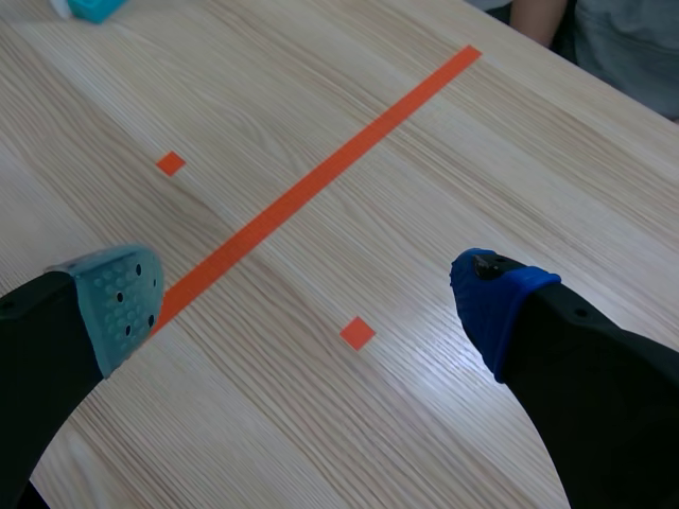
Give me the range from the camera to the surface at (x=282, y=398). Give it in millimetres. 285mm.
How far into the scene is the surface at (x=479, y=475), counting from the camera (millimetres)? Estimated at 274mm.
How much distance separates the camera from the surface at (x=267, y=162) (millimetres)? 369mm.
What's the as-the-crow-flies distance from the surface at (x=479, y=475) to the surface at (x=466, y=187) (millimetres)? That's roughly 232mm.
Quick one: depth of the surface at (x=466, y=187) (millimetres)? Approximately 375mm.
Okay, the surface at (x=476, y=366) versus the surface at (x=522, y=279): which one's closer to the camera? Going with the surface at (x=522, y=279).
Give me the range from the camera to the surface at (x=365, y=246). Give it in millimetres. That's 341mm.
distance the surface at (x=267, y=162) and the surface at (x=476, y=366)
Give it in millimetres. It's about 242mm.
